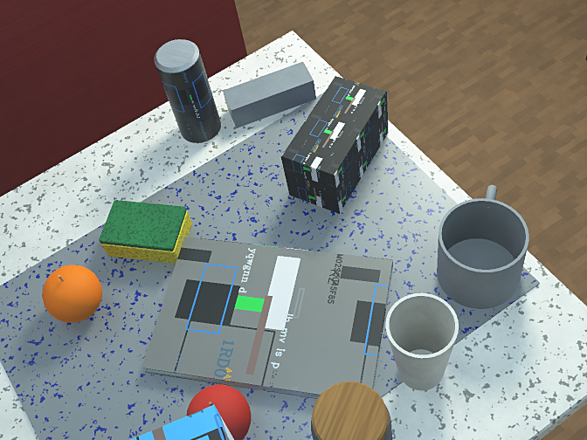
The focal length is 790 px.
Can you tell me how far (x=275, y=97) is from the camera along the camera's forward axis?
0.99m

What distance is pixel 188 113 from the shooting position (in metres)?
0.95

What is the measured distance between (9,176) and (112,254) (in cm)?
42.7

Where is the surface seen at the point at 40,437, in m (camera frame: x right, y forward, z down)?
(-0.258, 0.808, 0.222)

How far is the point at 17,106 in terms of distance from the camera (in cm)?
117.1

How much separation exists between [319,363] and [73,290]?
0.27 m

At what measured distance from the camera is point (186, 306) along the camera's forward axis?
856mm

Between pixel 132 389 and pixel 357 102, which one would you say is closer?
pixel 132 389

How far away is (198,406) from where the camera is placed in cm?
74.6

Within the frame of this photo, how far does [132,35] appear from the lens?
1206 millimetres

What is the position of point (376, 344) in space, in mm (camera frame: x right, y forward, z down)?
(84, 804, 126)

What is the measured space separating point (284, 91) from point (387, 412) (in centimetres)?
45.7

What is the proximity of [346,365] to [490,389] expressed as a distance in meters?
0.14

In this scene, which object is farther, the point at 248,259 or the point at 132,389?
the point at 248,259

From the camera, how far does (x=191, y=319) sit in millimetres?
847

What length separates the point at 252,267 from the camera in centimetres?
87.4

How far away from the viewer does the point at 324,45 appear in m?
1.97

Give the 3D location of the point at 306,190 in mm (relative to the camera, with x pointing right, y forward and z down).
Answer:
(15, 910, -34)

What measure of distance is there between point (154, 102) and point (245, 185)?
436 mm

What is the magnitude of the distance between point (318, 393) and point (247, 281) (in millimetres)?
152
